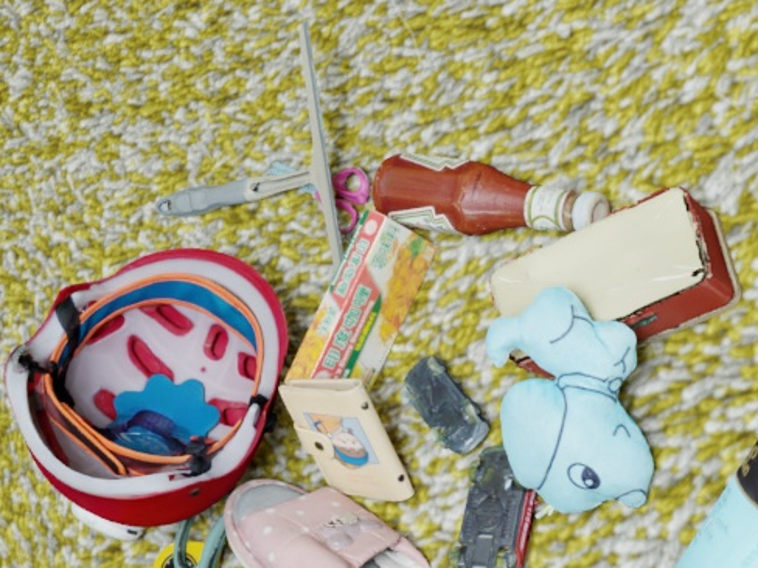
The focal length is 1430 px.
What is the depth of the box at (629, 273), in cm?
104.1
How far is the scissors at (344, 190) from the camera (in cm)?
126.7
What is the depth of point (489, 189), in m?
1.101
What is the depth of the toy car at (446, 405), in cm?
112.2
